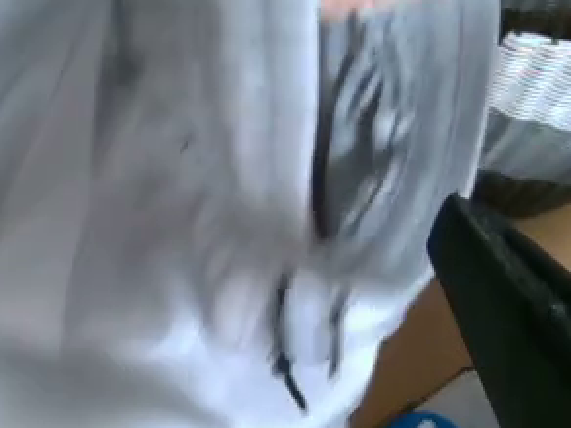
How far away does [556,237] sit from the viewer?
1.194 m

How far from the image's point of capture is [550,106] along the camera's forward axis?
916 mm

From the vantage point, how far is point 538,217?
1.202 meters

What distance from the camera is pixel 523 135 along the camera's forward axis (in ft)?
3.235
